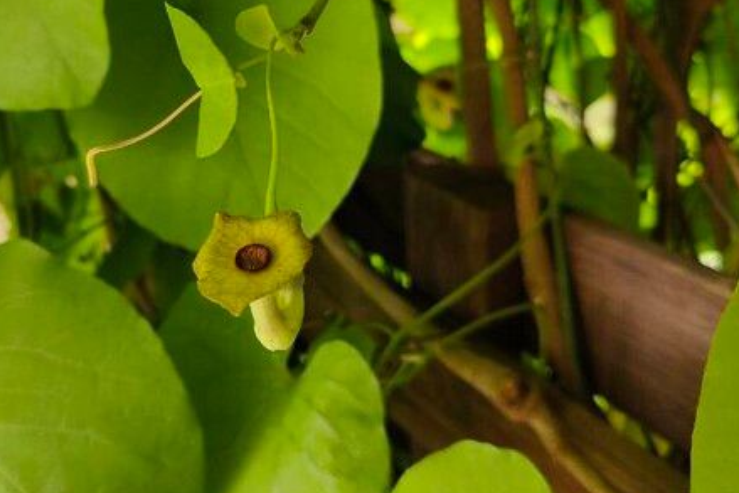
<question>So how far away from us is the vine stem near column 457, row 295 in this picture? (in millimetres) Answer in a sentence.</question>
<answer>It's about 473 millimeters away.</answer>
